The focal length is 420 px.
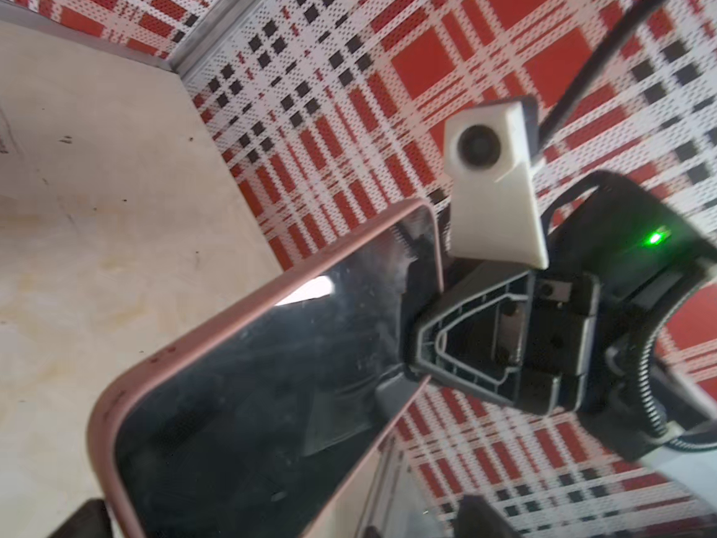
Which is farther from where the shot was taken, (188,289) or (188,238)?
(188,238)

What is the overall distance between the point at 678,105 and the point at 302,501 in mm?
674

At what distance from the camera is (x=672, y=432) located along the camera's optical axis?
309 mm

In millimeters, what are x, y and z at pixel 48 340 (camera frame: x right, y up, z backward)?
(-248, -53, -294)

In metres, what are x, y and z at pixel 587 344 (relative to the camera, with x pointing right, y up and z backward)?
(0.106, -0.035, -0.223)

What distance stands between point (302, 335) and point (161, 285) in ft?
1.222

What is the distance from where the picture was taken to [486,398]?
20.8 centimetres

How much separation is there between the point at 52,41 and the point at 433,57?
50.7 cm

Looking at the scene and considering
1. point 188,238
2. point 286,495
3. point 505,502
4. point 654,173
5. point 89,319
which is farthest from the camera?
point 505,502

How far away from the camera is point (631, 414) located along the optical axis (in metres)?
0.298

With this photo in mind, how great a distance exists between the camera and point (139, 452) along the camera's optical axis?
0.255ft

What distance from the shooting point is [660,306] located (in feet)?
0.943

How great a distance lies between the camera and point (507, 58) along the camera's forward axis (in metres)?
0.633

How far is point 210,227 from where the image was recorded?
56.3cm

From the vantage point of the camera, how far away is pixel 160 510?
8.3cm

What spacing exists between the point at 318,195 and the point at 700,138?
1.640 ft

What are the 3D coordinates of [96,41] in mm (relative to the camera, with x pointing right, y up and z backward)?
(-375, 305, -552)

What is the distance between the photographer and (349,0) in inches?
26.02

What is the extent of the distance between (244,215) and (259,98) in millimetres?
202

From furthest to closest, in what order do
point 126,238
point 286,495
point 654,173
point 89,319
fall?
point 654,173
point 126,238
point 89,319
point 286,495

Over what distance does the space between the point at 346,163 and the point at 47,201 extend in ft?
1.503

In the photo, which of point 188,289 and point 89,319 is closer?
point 89,319

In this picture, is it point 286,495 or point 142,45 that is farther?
point 142,45
